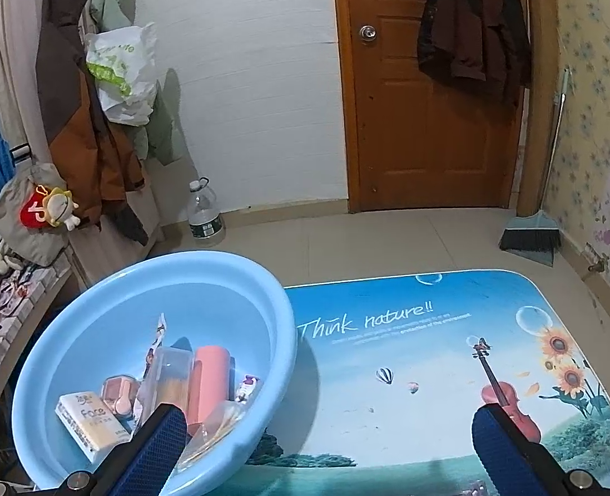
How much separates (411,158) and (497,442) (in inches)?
64.34

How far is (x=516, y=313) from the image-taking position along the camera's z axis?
0.34 m

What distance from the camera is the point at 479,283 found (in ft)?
1.27

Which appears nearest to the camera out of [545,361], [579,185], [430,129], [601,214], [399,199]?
[545,361]

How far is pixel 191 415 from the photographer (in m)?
0.24

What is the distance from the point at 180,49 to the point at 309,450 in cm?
159.8

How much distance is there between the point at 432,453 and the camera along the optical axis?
0.22m

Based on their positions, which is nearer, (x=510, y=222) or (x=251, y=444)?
(x=251, y=444)

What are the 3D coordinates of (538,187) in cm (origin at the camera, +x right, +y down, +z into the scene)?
(109.5, -34.0, 135.0)

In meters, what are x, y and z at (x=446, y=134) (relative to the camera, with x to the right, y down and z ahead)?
(0.661, -0.566, 1.491)

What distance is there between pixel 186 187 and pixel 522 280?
1.59 m

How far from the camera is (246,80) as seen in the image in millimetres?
1390

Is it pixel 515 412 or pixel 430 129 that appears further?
pixel 430 129

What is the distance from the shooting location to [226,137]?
5.023 feet

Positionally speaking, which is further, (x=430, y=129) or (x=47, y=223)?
(x=430, y=129)

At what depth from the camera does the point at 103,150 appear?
0.92 meters

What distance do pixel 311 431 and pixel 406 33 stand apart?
60.71 inches

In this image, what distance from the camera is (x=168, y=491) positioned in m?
0.13

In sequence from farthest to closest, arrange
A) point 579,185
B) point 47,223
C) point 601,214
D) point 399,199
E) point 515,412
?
point 399,199
point 579,185
point 601,214
point 47,223
point 515,412

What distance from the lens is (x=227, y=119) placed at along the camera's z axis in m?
1.49

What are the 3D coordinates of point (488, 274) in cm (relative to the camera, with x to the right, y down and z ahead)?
(23.8, 2.8, 40.1)

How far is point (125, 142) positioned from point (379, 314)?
1057 mm

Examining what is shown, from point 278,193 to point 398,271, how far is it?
72.5 centimetres
